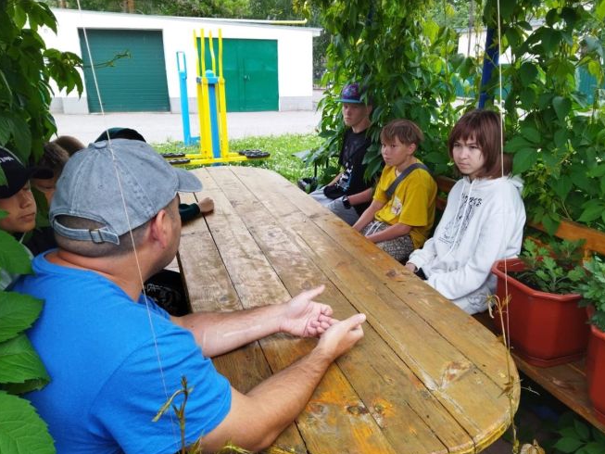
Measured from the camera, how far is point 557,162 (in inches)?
76.2

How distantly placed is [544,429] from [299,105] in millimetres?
16437

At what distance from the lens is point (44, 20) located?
1952mm

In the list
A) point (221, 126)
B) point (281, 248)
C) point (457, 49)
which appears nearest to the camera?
point (281, 248)

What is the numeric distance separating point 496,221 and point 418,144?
916 millimetres

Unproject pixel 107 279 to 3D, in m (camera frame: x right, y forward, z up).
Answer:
(-0.42, 1.03, -0.11)

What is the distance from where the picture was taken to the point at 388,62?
3.13m

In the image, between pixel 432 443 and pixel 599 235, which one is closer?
pixel 432 443

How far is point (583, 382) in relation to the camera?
1.59 metres

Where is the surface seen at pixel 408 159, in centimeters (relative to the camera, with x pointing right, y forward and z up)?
(62, 273, 39)

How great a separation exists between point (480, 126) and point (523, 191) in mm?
345

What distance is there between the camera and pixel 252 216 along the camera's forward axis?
261 cm

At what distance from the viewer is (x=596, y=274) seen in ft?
4.48

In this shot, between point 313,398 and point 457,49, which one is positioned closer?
point 313,398

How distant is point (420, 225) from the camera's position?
2.64m

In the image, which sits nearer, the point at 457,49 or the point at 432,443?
the point at 432,443

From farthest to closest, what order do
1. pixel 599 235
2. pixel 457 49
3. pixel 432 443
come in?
1. pixel 457 49
2. pixel 599 235
3. pixel 432 443

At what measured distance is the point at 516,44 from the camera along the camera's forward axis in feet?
7.10

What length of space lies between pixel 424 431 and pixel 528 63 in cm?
172

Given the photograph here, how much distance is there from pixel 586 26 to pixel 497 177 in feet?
2.51

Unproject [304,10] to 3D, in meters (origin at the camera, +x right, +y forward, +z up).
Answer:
(0.02, 3.89, 1.78)

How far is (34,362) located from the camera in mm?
855

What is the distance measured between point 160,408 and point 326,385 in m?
0.44
